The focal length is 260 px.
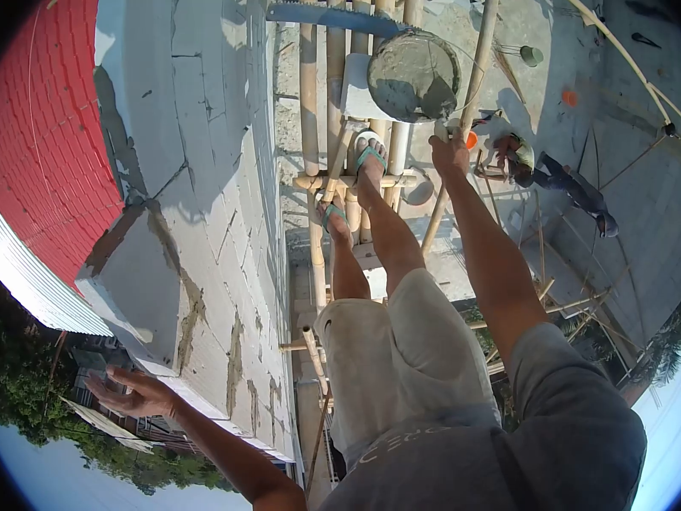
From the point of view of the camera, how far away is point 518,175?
221.2 centimetres

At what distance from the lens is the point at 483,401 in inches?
15.90

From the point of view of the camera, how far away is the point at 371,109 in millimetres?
666

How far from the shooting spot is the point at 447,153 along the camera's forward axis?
0.451 m

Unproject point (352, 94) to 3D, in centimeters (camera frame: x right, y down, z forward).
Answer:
(2.9, -44.5, 62.4)

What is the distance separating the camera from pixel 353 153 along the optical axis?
831mm

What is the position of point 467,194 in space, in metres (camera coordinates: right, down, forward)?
(0.218, -0.106, 0.407)

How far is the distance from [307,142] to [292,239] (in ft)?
6.794

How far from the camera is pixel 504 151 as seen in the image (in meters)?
2.132

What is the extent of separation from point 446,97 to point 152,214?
2.231ft

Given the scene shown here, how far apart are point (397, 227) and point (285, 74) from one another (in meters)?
1.910

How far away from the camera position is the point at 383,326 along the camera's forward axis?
1.979ft

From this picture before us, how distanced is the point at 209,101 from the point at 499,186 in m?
3.179

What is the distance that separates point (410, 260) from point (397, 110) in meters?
0.366

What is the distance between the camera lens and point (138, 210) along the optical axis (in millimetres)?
358

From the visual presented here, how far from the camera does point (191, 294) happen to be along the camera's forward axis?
54.1 centimetres

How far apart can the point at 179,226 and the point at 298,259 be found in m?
2.523

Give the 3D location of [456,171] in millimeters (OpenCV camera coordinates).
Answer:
(212, -156, 432)
